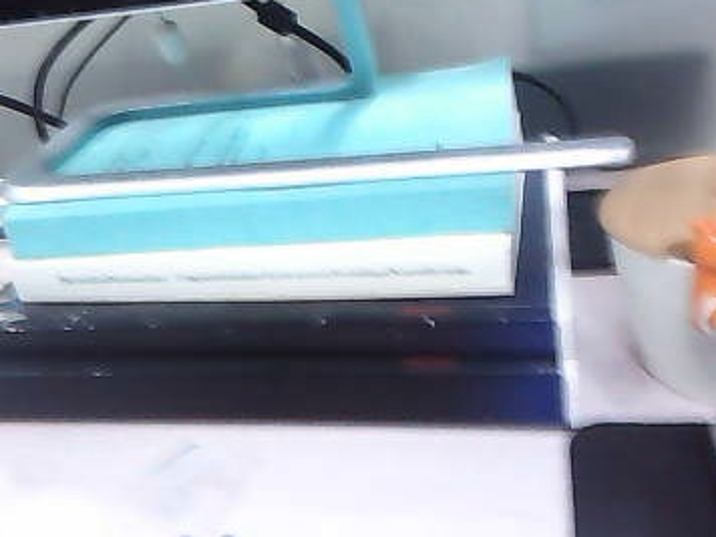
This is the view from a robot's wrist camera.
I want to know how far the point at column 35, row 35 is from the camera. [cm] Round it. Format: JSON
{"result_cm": 63}
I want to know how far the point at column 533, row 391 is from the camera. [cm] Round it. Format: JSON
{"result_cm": 40}
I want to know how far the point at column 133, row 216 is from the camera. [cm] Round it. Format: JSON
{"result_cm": 44}
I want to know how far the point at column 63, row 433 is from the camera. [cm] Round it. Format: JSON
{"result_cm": 45}
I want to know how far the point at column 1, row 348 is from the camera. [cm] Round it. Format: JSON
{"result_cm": 45}
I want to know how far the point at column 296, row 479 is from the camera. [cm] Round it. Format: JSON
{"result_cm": 40}
